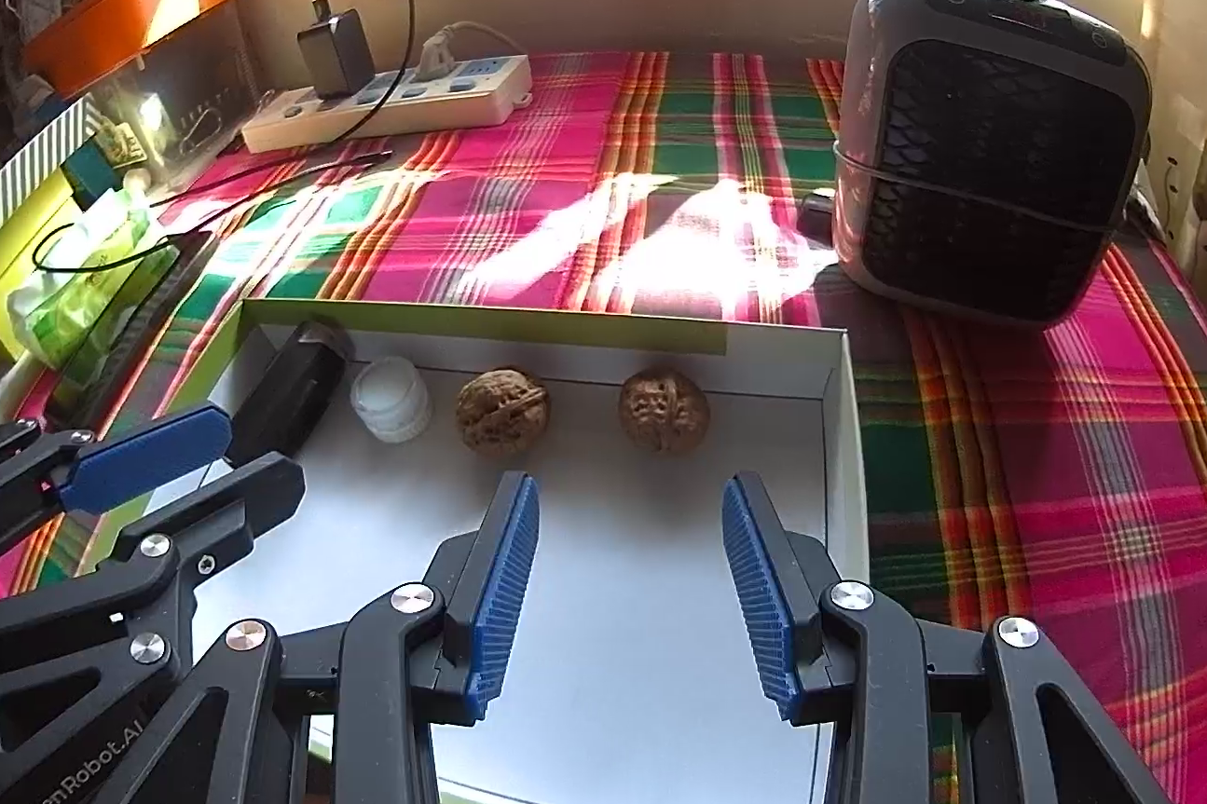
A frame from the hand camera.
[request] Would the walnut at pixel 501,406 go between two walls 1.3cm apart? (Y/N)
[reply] N.
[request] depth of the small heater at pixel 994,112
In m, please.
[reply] Roughly 0.144m.
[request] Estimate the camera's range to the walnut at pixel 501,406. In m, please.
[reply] Roughly 0.170m.
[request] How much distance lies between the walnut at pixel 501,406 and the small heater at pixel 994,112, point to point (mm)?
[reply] Roughly 182mm.
